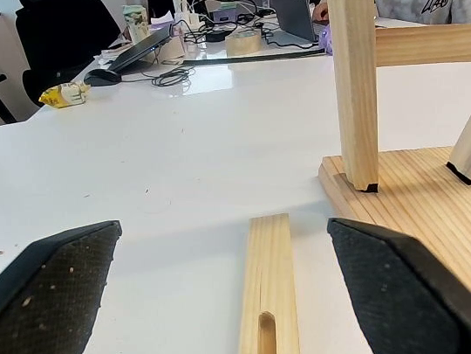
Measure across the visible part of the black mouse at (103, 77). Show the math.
Real size ≈ 10.0 cm
Edges: (85, 77), (121, 77)
Size in the image = 121 − 85 = 36 px
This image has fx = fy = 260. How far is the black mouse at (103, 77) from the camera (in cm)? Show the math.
Depth = focal length × real size ÷ size in the image = 260 × 10.0 ÷ 36 = 72.2 cm
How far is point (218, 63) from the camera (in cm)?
74.0
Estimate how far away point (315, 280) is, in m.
0.20
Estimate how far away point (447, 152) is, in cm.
26.7
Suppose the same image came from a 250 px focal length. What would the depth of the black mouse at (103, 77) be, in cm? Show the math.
Depth = focal length × real size ÷ size in the image = 250 × 10.0 ÷ 36 = 69.4 cm
